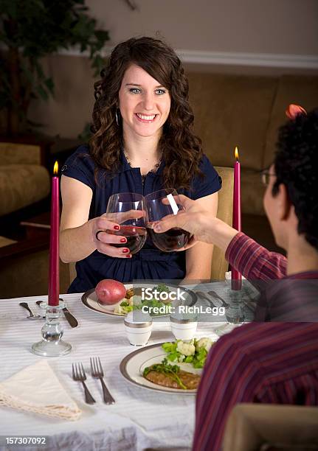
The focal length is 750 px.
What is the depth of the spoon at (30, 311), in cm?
164.5
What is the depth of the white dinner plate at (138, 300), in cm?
171.8
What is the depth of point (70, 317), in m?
1.620
